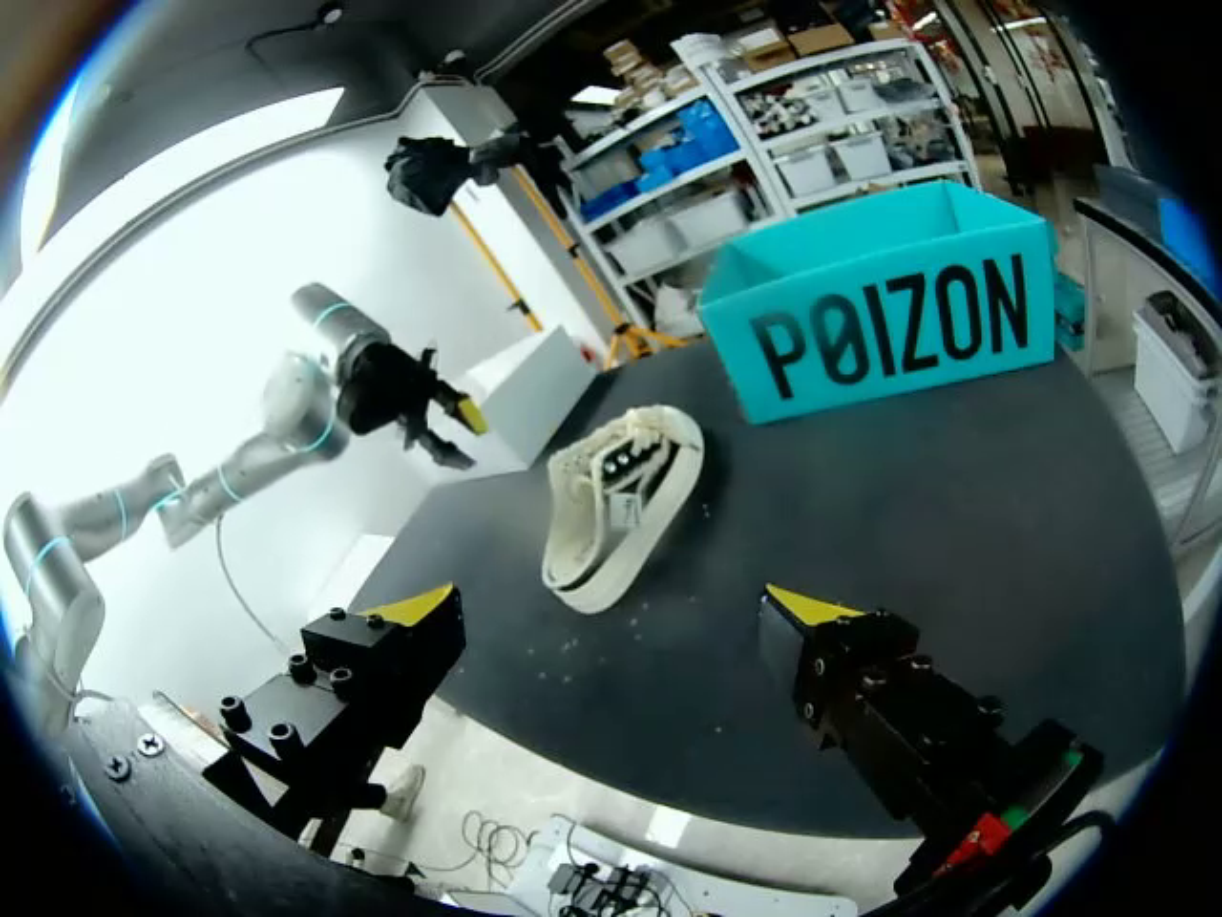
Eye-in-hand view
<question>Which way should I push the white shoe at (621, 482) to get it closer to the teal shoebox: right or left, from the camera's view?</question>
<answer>right</answer>
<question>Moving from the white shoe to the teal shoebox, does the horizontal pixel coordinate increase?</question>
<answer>yes</answer>
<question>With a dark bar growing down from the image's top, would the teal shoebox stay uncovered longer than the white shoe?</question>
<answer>no</answer>
